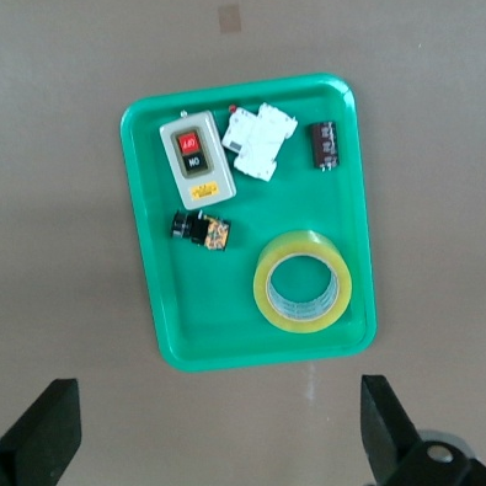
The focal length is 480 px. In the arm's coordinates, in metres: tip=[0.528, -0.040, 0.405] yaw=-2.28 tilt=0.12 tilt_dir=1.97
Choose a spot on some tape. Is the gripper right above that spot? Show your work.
Tape: pixel (293, 316)
Going straight down, the gripper lands at: (262, 189)
Error right in the picture ≈ 0.034 m
Error up in the picture ≈ -0.141 m
Picture right, in the arm's axes = (cos(yaw), sin(yaw)) = (cos(-2.28), sin(-2.28)) = (-0.651, -0.759)
Picture up, in the arm's axes = (-sin(yaw), cos(yaw)) = (0.759, -0.651)
Move = error right · picture right + error up · picture up = 0.034 · (-0.651, -0.759) + (-0.141) · (0.759, -0.651) = (-0.129, 0.066) m
Target = tip + move = (0.528, -0.040) + (-0.129, 0.066) = (0.399, 0.026) m
Distance to move = √((-0.129)² + 0.066²) = 0.145 m
Lined up (within 0.02 m)? 0.145 ≥ 0.02, so no
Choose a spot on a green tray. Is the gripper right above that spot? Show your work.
Green tray: pixel (212, 326)
Going straight down, the gripper lands at: (262, 189)
Error right in the picture ≈ -0.066 m
Error up in the picture ≈ -0.173 m
Picture right, in the arm's axes = (cos(yaw), sin(yaw)) = (cos(-2.28), sin(-2.28)) = (-0.651, -0.759)
Picture up, in the arm's axes = (-sin(yaw), cos(yaw)) = (0.759, -0.651)
Move = error right · picture right + error up · picture up = -0.066 · (-0.651, -0.759) + (-0.173) · (0.759, -0.651) = (-0.088, 0.163) m
Target = tip + move = (0.528, -0.040) + (-0.088, 0.163) = (0.440, 0.123) m
Distance to move = √((-0.088)² + 0.163²) = 0.185 m
Lined up (within 0.02 m)? 0.185 ≥ 0.02, so no
